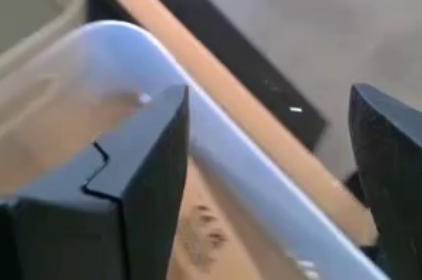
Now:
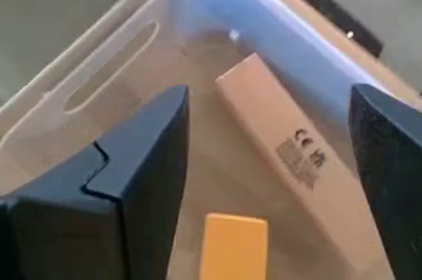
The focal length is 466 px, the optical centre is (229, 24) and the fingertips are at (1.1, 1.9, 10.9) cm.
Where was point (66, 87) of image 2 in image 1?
out of view
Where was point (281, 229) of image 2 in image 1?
out of view
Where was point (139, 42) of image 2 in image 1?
[33, 94]
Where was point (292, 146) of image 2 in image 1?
[190, 223]
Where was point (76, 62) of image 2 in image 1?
out of view
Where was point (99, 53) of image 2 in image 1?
out of view
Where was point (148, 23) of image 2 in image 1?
[43, 76]
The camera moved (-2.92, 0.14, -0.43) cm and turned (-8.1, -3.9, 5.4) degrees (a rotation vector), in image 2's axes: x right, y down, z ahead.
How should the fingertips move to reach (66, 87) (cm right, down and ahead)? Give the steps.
Match in image 1: out of view, so can't triangulate
Depth ≈ 19.4 cm
Right of the camera = (x - centre x) · depth / focal length = (66 - 229) · 19.4 / 466 = -6.8 cm
Down from the camera = (y - centre y) · depth / focal length = (87 - 24) · 19.4 / 466 = 2.6 cm
From the fingertips = (right, down, depth) - fingertips = (-6.8, 2.6, 19.4) - (1.1, 1.9, 10.9) = (-7.9, 0.7, 8.5) cm
Between the fingers? no
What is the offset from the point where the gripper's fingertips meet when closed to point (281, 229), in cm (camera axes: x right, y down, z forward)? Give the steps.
Match in image 1: out of view, so can't triangulate
Depth ≈ 25.2 cm
Right of the camera = (x - centre x) · depth / focal length = (281 - 229) · 25.2 / 466 = 2.8 cm
Down from the camera = (y - centre y) · depth / focal length = (229 - 24) · 25.2 / 466 = 11.1 cm
From the fingertips = (right, down, depth) - fingertips = (2.8, 11.1, 25.2) - (1.1, 1.9, 10.9) = (1.7, 9.2, 14.3) cm
Between the fingers? no
